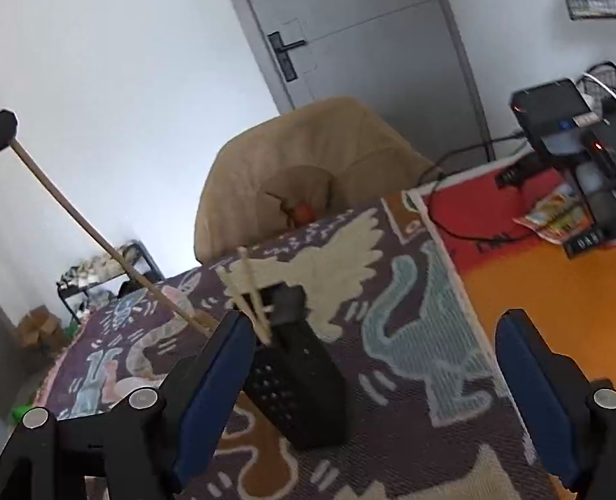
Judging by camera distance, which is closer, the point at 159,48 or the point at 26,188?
the point at 159,48

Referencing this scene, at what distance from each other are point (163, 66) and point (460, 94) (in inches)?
54.94

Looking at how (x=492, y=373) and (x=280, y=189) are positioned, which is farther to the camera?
(x=280, y=189)

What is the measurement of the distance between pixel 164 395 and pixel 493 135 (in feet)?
6.283

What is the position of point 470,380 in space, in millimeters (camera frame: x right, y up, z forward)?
(125, -107, 295)

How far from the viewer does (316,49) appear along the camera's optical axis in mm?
1620

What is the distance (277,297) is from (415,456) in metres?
0.156

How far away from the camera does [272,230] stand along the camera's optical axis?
87.3 centimetres

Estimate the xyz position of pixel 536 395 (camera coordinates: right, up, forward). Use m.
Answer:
(0.050, -0.035, 0.077)

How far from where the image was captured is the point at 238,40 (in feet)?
5.298

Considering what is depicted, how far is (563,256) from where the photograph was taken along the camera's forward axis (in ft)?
1.187

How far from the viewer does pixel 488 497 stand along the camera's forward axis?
208mm

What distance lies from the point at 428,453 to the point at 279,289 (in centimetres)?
16.6

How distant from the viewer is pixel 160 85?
1725 millimetres

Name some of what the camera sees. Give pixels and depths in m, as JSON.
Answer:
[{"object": "tan chair", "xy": [302, 160], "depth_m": 0.829}, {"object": "patterned cloth", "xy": [421, 418], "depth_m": 0.292}, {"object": "holder", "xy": [302, 385], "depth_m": 0.277}, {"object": "orange mat", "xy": [599, 306], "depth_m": 0.290}]

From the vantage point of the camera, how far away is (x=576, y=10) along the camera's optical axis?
0.439 meters

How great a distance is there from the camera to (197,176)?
76.62 inches

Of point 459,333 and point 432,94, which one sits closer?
point 459,333
